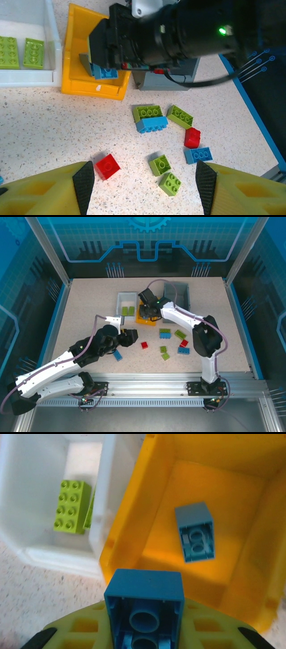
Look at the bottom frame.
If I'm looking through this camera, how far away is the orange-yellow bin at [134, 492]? 131 millimeters
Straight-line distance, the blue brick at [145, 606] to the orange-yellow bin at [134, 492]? 87 millimeters
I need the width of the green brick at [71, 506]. 36 millimeters
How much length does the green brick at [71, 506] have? 62 millimeters
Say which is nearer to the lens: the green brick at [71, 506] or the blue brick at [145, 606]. The blue brick
